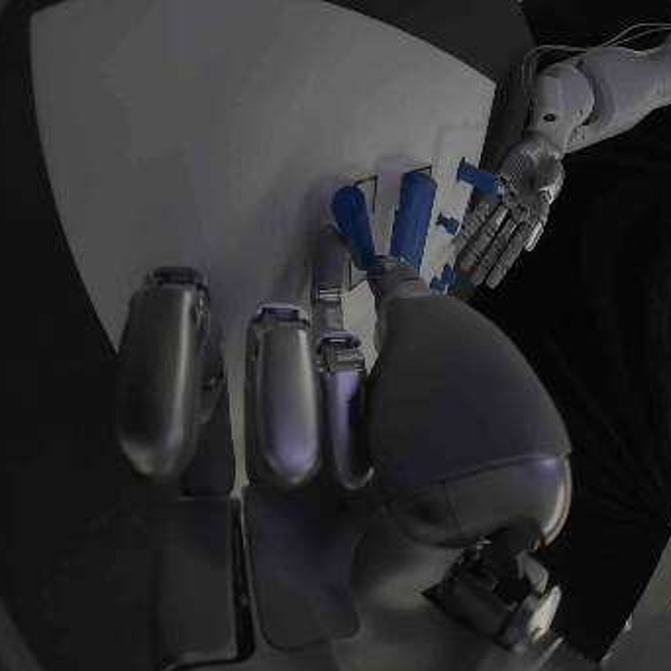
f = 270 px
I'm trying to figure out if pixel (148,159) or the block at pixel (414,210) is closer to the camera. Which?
Pixel (148,159).
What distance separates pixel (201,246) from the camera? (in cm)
Approximately 10 cm.
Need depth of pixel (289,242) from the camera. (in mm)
Approximately 139 mm.
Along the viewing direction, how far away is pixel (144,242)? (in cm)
Approximately 9 cm.
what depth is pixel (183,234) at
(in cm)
Approximately 10 cm.
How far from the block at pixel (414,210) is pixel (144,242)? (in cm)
Approximately 16 cm.
